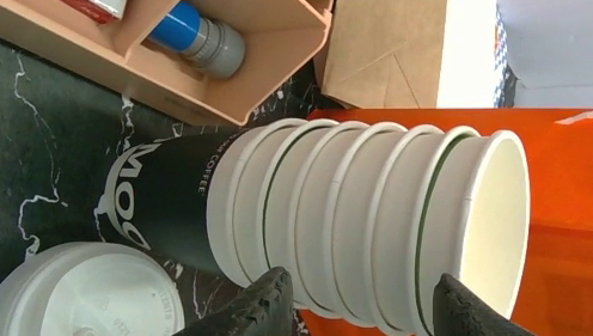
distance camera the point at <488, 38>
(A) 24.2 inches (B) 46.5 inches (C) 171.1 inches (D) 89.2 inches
A
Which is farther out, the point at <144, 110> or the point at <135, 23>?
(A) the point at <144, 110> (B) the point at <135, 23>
A
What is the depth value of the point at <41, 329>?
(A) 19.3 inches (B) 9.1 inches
B
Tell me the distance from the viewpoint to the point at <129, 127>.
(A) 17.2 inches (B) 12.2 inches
B
